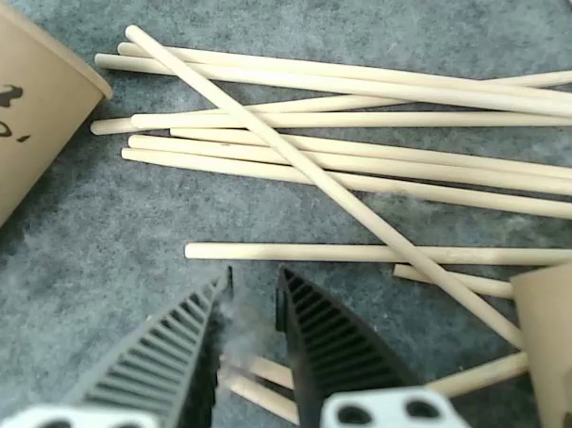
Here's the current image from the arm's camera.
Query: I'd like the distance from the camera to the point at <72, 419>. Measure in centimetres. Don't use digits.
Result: seven centimetres
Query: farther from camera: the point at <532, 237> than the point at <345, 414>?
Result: yes
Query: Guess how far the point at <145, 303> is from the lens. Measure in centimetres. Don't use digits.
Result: sixteen centimetres
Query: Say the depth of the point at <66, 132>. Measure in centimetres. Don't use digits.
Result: fourteen centimetres
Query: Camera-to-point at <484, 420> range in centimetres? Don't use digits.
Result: fifteen centimetres
